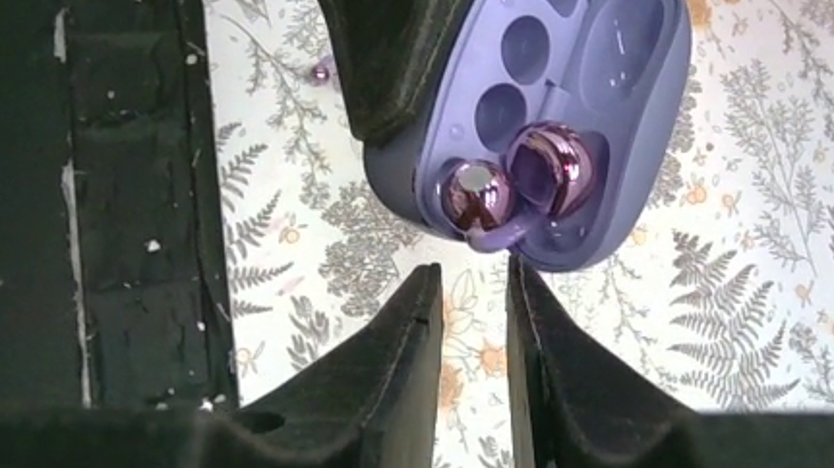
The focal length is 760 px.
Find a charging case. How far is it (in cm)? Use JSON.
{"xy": [598, 64], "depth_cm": 15.2}
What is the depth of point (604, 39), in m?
0.153
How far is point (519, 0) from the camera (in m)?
0.144
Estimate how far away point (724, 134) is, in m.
0.561
